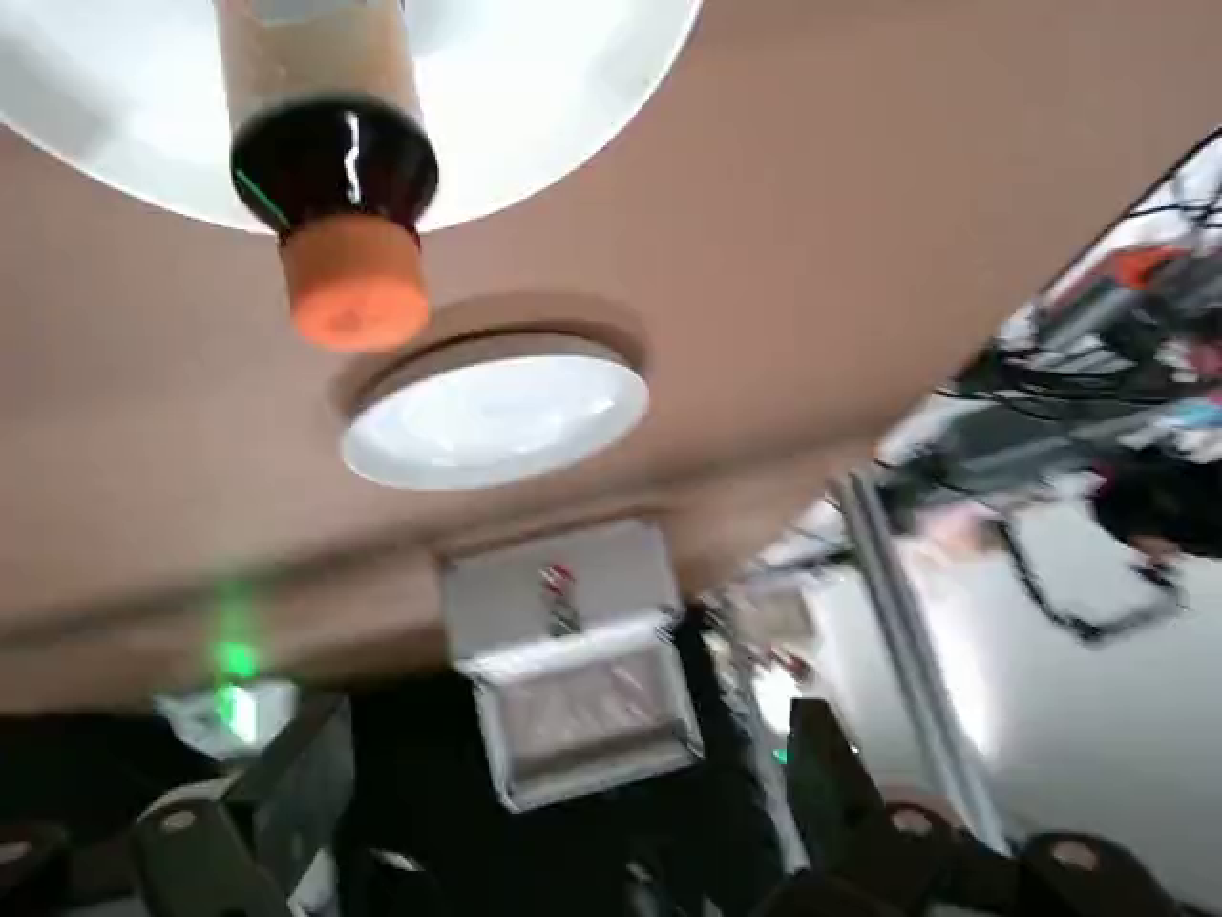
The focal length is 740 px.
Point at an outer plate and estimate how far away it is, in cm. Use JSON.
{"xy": [527, 85], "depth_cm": 22.4}
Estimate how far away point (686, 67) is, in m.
0.246
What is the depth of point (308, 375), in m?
0.371
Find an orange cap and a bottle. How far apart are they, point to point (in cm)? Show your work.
Orange cap: at (354, 276), depth ~ 14.0 cm
Bottle: at (333, 161), depth ~ 13.7 cm
Gap in the image plane ~ 2.1 cm
Depth gap = 14.0 - 13.7 = 0.3 cm
Distance = sqrt(gap in the image plane**2 + depth gap**2) = sqrt(2.1**2 + 0.3**2) = 2.1 cm
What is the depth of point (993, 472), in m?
0.848
